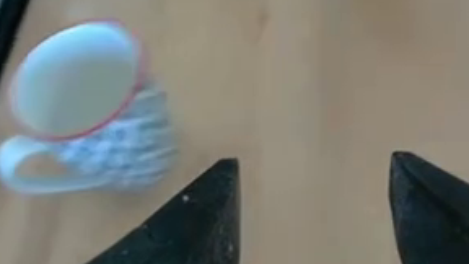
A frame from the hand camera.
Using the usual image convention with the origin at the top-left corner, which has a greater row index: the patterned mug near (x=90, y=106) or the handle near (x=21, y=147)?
the handle
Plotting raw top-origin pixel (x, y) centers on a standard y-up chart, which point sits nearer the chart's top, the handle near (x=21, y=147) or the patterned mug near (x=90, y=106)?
the handle
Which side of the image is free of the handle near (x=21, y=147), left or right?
right
